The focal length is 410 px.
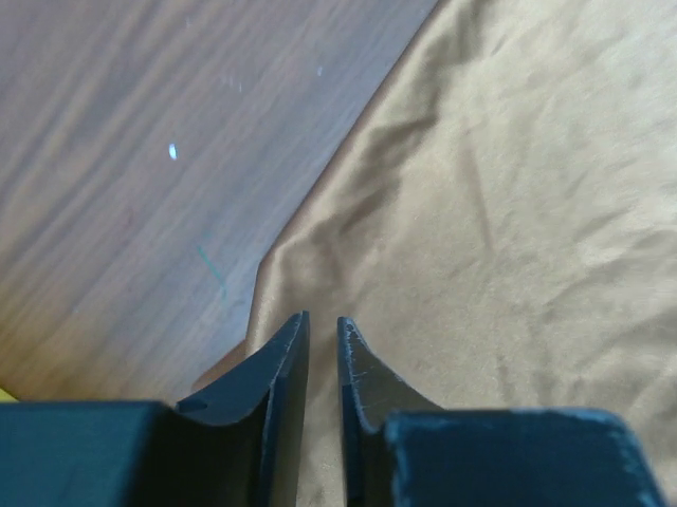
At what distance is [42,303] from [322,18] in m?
0.217

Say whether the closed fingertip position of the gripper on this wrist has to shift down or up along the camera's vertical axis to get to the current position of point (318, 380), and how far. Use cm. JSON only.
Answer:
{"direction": "down", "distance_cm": 3.9}

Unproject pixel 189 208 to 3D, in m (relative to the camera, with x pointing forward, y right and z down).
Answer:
(0.217, -0.082, -0.026)

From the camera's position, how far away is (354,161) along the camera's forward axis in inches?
8.14

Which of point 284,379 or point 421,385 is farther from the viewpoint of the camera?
point 421,385

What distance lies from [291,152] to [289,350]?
0.130 meters

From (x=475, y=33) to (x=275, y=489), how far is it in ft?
0.690

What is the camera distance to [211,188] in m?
0.216

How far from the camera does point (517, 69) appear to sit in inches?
7.76

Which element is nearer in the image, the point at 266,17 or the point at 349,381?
the point at 349,381

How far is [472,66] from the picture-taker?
0.654 feet

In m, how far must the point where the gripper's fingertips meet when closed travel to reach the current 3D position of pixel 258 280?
0.076

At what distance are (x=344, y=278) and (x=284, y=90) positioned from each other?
10.1 cm

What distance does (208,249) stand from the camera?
21.6 centimetres

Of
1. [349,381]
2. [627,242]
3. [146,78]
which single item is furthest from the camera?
[146,78]

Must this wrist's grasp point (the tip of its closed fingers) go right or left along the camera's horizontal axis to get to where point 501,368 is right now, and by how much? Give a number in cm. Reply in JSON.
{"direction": "right", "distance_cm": 8.5}

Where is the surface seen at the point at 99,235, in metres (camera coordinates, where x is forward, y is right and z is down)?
(0.223, -0.134, -0.012)

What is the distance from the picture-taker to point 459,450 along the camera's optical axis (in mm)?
32

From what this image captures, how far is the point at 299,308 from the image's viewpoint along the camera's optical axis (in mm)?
211

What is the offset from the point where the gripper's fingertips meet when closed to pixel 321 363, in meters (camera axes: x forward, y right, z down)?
(0.062, -0.004, 0.030)

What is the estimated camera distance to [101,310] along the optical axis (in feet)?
0.735

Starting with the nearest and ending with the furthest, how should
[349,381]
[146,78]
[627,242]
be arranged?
[349,381], [627,242], [146,78]

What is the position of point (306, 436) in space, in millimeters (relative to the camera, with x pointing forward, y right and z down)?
(212, -20, 93)

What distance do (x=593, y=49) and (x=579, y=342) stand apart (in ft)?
0.459

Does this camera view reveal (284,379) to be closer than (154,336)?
Yes

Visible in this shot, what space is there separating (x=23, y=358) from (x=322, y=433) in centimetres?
17.4

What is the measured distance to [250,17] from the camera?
211mm
